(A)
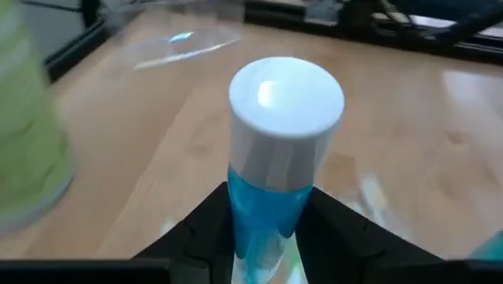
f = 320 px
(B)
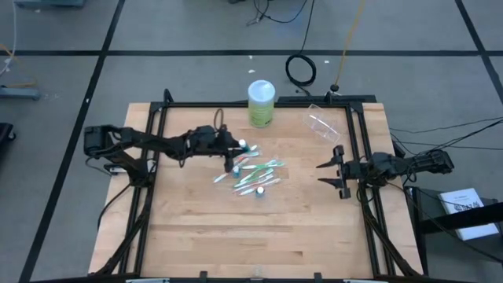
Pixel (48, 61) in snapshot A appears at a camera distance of 35.3 cm.
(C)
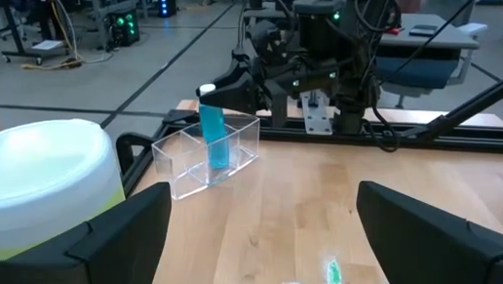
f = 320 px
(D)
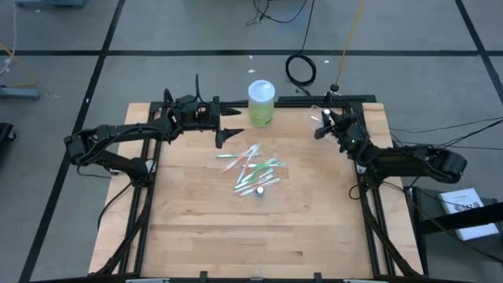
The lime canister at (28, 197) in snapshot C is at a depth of 16.4 cm.
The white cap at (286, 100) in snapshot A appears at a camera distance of 5.7 cm.
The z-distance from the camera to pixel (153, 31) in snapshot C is 495.7 cm.
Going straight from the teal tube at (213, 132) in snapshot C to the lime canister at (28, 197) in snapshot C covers 33.4 cm.
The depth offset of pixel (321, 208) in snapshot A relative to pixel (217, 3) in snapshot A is -33.0 cm.
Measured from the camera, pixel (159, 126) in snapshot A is 31.8 cm away.
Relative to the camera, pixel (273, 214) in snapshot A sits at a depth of 7.2 cm.
